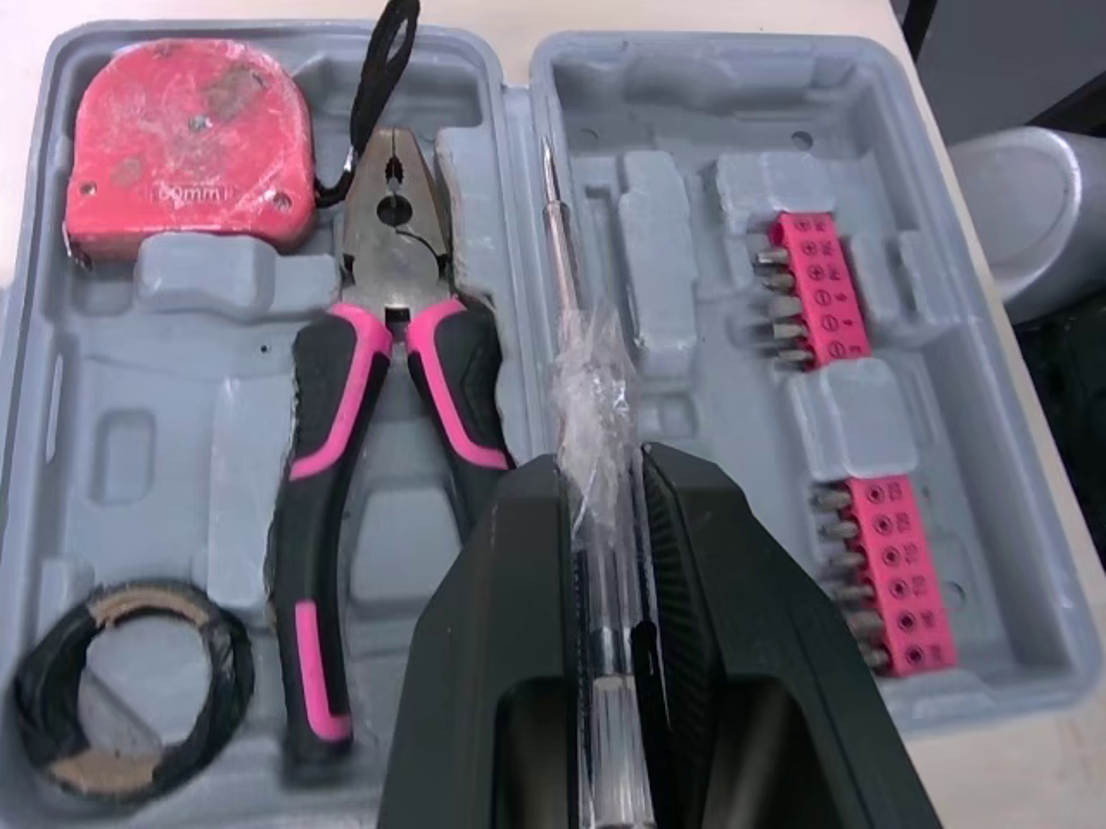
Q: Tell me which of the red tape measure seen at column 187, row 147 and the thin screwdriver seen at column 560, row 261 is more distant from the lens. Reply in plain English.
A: As for the red tape measure seen at column 187, row 147 and the thin screwdriver seen at column 560, row 261, the farther away is the red tape measure.
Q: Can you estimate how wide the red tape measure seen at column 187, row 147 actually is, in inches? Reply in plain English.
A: Measured across, the red tape measure seen at column 187, row 147 comes to 2.3 in.
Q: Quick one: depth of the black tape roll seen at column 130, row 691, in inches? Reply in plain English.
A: Seen from the camera, the black tape roll seen at column 130, row 691 lies at a depth of 5.7 in.
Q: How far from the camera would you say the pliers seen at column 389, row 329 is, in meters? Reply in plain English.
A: The camera is separated from the pliers seen at column 389, row 329 by 0.172 m.
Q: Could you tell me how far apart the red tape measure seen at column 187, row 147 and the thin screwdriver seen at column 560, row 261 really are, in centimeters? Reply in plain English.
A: The estimated distance from the thin screwdriver seen at column 560, row 261 to the red tape measure seen at column 187, row 147 is 11.2 cm.
